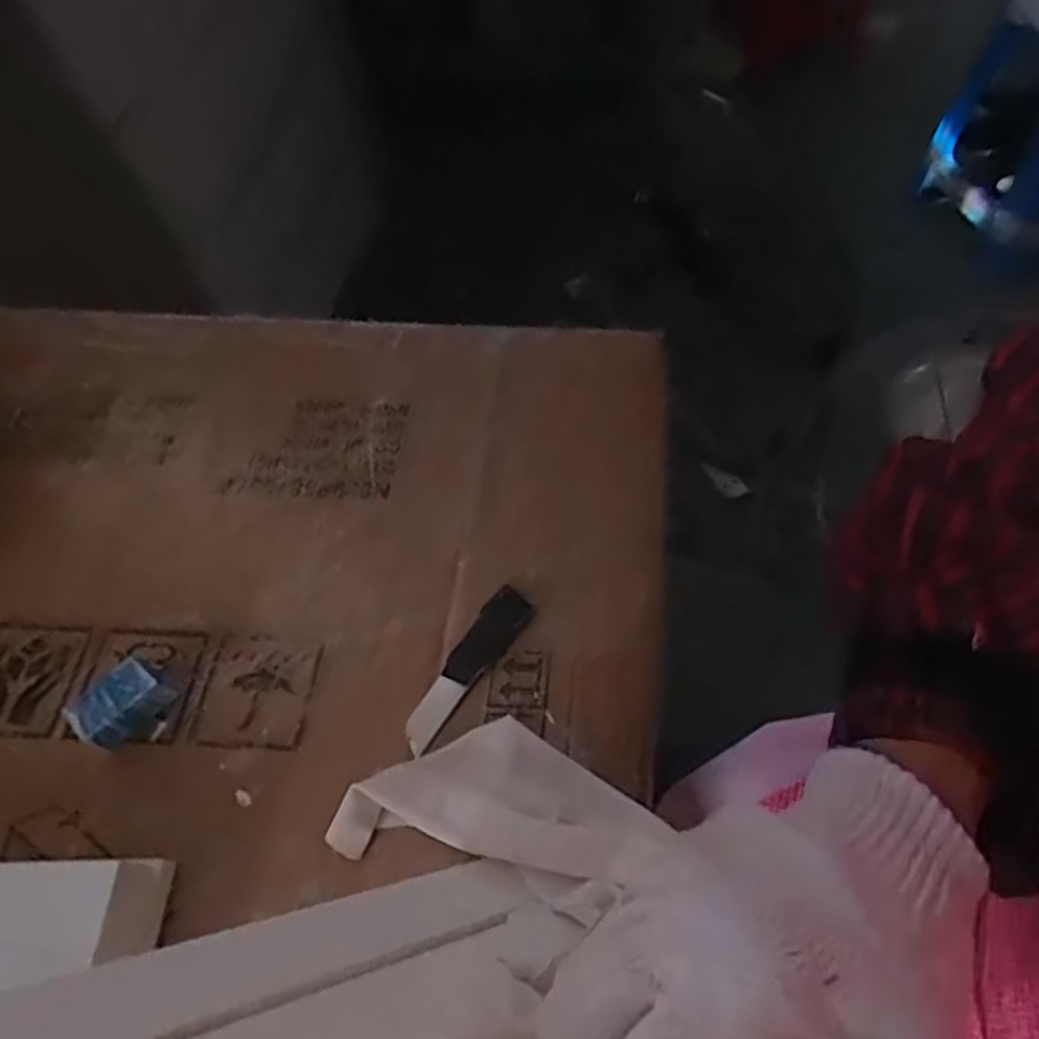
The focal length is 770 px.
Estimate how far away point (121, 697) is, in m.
0.404
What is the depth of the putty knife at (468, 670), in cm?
43.9
